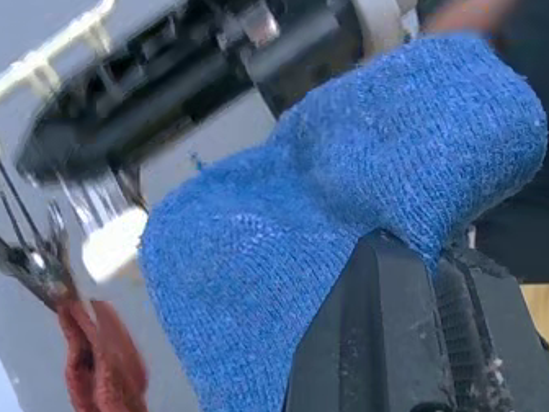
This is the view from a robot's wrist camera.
3D dist point (512, 358) to point (479, 51):
6 centimeters
shallower of point (433, 394) and point (479, 51):
Point (433, 394)
true distance point (365, 329) to point (314, 396):
1 centimeter
point (512, 358) camera distance:
7 centimeters
depth of point (490, 396):
6 centimeters
point (314, 396) distance to camera:
7 centimeters
